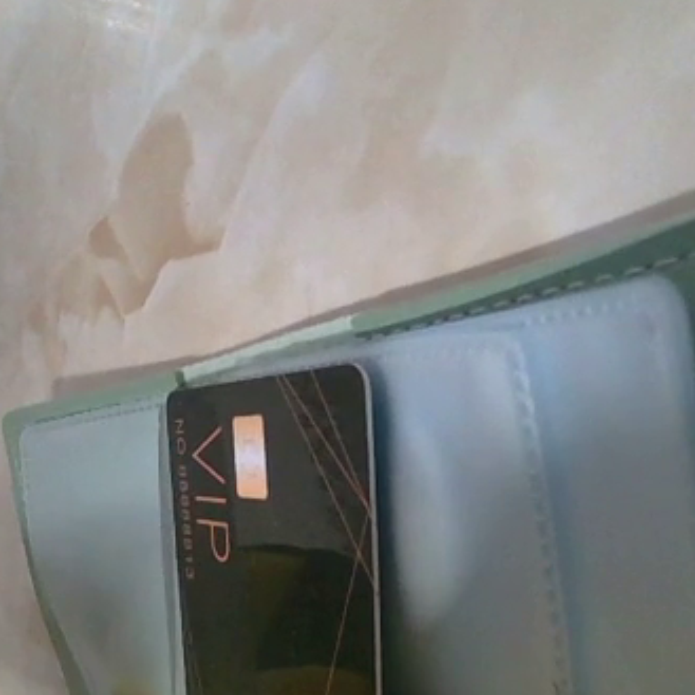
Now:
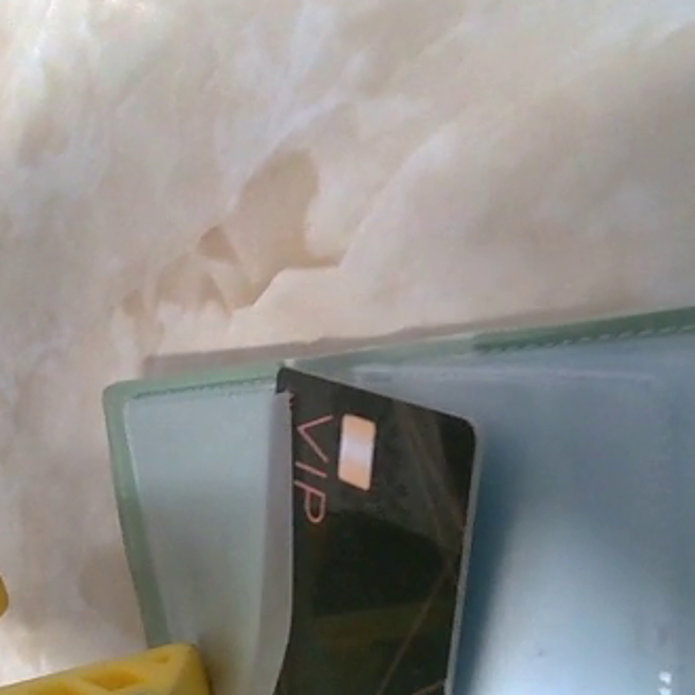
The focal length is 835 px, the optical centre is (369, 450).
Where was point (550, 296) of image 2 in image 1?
[443, 257]
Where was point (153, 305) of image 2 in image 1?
[54, 317]
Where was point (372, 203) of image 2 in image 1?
[245, 167]
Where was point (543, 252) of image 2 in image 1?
[431, 199]
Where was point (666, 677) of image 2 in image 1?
moved
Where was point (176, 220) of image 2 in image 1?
[67, 218]
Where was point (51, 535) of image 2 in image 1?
out of view
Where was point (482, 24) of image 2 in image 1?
out of view
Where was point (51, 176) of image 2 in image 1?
out of view
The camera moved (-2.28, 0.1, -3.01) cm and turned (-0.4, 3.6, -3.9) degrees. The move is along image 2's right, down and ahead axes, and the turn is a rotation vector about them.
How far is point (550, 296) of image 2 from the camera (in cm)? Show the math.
Match in image 1: (443, 257)
Lens distortion: small
Without the rotation = (443, 257) rotated by (0.4, -3.6, 3.9) degrees = (404, 255)
Shift in x = 404 - 550 = -146 px
Pixels from centre = 404 - 369 = 35 px
Depth = (focal length · move right - pixels from centre · move ahead) / shift = (835 · (-2.28) - 35 · (-3.01)) / (-146) = (-1903.8 - (-105.35)) / (-146) = -1798.45 / (-146) = 12.3 cm
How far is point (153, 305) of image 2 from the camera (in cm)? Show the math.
Match in image 1: (54, 317)
Lens distortion: small
Without the rotation = (54, 317) rotated by (0.4, -3.6, 3.9) degrees = (3, 284)
Shift in x = 3 - 153 = -150 px
Pixels from centre = 3 - 369 = -366 px
Depth = (focal length · move right - pixels from centre · move ahead) / shift = (835 · (-2.28) - (-366) · (-3.01)) / (-150) = (-1903.8 - 1101.66) / (-150) = -3005.46 / (-150) = 20.0 cm
